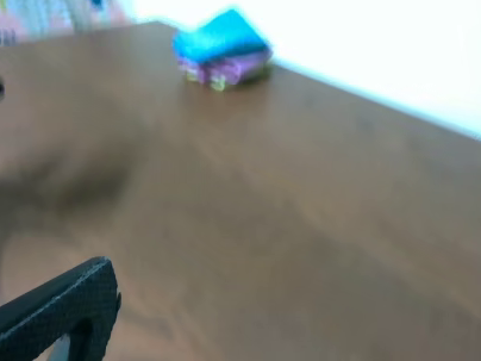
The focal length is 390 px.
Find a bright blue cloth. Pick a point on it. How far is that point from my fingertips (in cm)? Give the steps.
Where the fingertips would meet: at (296, 286), depth: about 9.5 cm
Bright blue cloth: at (225, 38), depth: about 68.9 cm
Ahead = object depth - fingertip depth = 68.9 - 9.5 = 59.4 cm
Right of the fingertips: about -12.8 cm
Down from the fingertips: about -22.4 cm
Total distance = sqrt(ahead^2 + right^2 + down^2) = sqrt(59.4^2 + (-12.8)^2 + (-22.4)^2) = 64.8 cm
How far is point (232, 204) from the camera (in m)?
0.442
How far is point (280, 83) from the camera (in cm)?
74.4
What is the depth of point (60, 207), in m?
0.416
